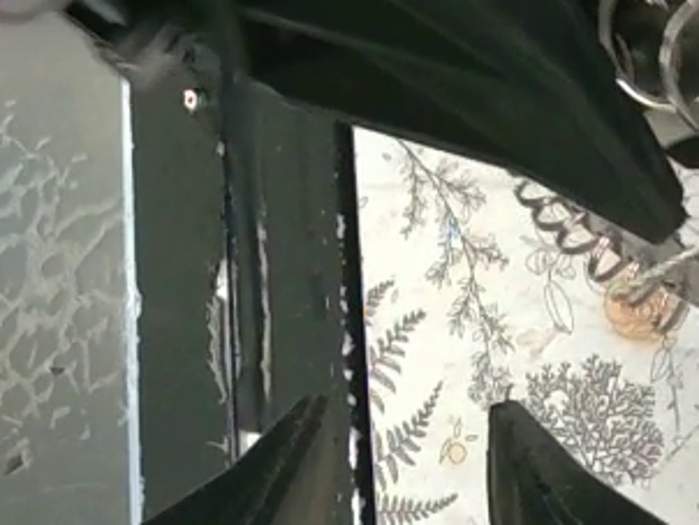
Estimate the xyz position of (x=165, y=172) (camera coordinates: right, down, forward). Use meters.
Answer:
(-0.088, -0.043, 0.444)

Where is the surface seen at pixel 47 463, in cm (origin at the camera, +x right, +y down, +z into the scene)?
(-15.3, 10.2, 46.5)

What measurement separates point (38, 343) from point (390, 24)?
39.1 cm

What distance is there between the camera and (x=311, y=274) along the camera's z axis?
390 millimetres

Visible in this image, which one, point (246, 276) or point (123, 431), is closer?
point (246, 276)

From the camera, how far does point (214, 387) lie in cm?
40.8

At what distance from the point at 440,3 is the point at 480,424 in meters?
0.232

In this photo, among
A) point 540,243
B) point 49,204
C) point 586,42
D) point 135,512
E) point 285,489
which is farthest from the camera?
point 49,204

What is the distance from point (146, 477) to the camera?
0.424 metres

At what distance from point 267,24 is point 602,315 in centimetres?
20.6

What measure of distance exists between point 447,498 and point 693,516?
0.092 m

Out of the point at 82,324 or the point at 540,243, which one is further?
the point at 82,324

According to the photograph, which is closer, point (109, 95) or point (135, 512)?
point (135, 512)

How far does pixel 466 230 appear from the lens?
0.351 m

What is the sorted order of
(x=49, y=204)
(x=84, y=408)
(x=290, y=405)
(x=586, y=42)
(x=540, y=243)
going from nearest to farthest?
(x=586, y=42)
(x=540, y=243)
(x=290, y=405)
(x=84, y=408)
(x=49, y=204)

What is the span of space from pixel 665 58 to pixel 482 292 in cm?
22.4

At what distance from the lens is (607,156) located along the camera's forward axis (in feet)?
0.448

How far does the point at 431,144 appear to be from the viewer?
0.534 feet

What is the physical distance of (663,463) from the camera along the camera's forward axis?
29.6cm

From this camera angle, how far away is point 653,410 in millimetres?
300

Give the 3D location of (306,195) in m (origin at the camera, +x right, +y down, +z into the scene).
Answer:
(-0.018, -0.029, 0.398)

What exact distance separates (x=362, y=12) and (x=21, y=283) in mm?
403

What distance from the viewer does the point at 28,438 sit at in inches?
18.74
